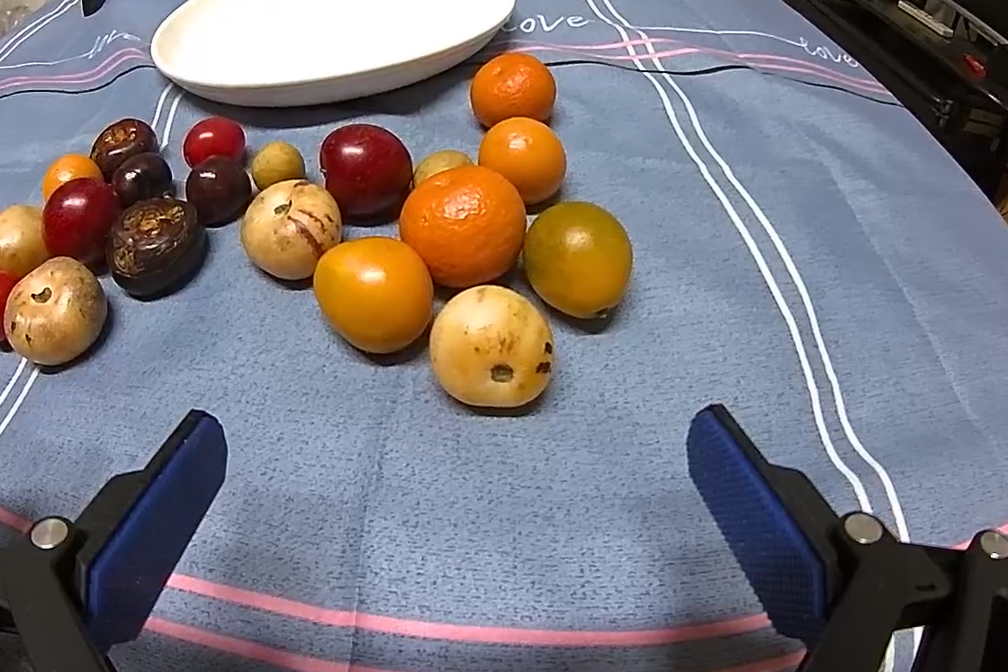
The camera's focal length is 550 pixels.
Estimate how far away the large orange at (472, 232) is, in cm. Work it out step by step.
True size: about 4.3 cm
Opposite edges: (430, 177), (504, 274)
Size in the image = sqrt((504 - 430)^2 + (274 - 177)^2) = 122 px
Depth = focal length * true size / size in the image = 550 * 4.3 / 122 = 19.4 cm
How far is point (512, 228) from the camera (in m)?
0.189
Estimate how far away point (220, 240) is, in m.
0.224
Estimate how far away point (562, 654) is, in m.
0.106
